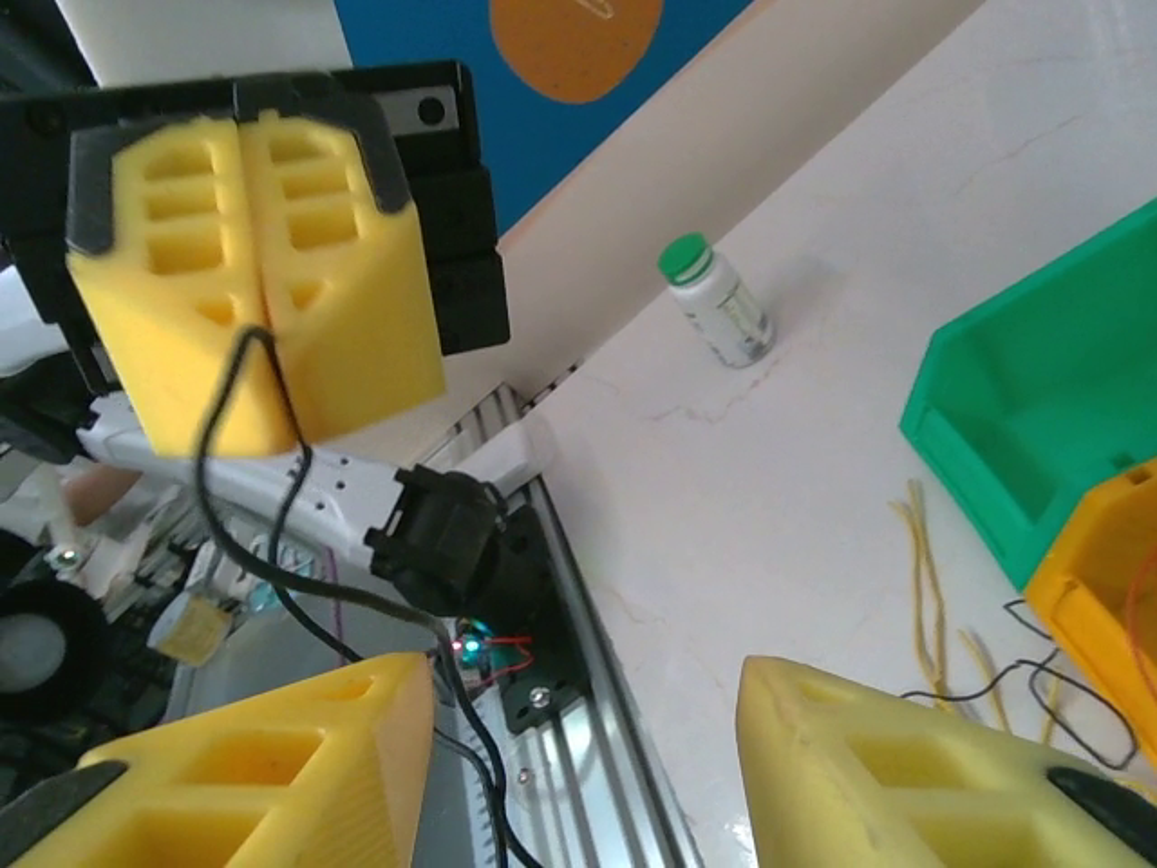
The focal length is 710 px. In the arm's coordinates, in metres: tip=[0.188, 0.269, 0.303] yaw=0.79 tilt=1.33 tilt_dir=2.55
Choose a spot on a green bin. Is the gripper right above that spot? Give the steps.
Green bin: at (1058, 407)
Going straight down, the gripper lands: below the picture
Gap right in the picture ≈ 0.104 m
Gap up in the picture ≈ 0.241 m
Picture right, in the arm's axes = (cos(yaw), sin(yaw)) = (cos(0.79), sin(0.79)) = (0.704, 0.710)
Picture up, in the arm's axes = (-sin(yaw), cos(yaw)) = (-0.710, 0.704)
Move = gap right · picture right + gap up · picture up = 0.104 · (0.704, 0.710) + 0.241 · (-0.710, 0.704) = (-0.098, 0.244) m
Target = tip + move = (0.188, 0.269) + (-0.098, 0.244) = (0.090, 0.513) m
Length of the move = √((-0.098)² + 0.244²) = 0.263 m
Lined up (within 0.02 m)? 0.263 ≥ 0.02, so no
